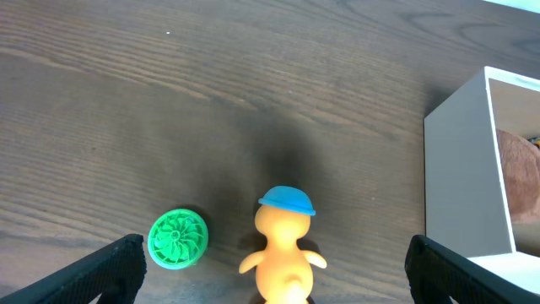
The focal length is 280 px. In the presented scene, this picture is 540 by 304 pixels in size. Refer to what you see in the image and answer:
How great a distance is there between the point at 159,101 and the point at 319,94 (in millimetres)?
201

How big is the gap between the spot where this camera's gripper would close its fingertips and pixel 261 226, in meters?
0.161

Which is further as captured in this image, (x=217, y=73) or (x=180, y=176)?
(x=217, y=73)

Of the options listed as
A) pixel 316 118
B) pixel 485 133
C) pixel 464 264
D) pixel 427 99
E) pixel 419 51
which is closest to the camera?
pixel 464 264

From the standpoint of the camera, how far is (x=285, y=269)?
0.222 meters

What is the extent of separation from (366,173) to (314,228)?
9.3 cm

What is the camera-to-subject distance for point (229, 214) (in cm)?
28.2

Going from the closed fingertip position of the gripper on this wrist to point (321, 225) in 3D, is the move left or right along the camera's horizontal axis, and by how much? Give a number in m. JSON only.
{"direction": "right", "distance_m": 0.054}

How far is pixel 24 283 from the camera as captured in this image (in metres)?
0.235

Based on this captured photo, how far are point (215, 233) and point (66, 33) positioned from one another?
0.330 metres

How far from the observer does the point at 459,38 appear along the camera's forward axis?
446 mm

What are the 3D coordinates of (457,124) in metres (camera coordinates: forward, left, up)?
(0.291, -0.199, 0.030)

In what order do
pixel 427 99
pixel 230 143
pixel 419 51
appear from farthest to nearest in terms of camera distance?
pixel 419 51
pixel 427 99
pixel 230 143

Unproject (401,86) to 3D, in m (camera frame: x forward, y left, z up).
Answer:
(0.385, -0.183, 0.094)

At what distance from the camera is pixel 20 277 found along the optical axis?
0.775ft

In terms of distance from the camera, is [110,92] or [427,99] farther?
[427,99]

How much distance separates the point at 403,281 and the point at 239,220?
0.177 meters

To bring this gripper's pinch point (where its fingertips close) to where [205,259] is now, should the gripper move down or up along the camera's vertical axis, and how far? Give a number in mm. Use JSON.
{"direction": "down", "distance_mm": 68}

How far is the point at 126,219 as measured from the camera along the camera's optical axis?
0.875 ft

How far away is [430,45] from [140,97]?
434 millimetres

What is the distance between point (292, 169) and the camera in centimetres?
31.1

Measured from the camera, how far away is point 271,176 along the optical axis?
30.4 centimetres

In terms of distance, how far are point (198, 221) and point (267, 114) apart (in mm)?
154

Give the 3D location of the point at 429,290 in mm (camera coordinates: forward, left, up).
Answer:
(85, -49, -43)

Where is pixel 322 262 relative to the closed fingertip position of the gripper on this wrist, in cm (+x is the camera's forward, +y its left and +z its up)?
(15.5, -4.8, -6.6)

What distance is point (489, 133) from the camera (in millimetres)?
242

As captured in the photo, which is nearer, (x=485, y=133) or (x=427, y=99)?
(x=485, y=133)
